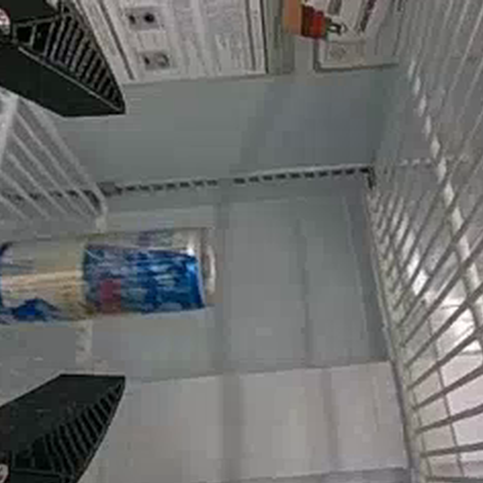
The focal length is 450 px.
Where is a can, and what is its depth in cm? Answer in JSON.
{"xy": [74, 279], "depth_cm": 25.7}
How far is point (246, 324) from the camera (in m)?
0.425
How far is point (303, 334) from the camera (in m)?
0.420
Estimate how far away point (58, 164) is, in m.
0.370
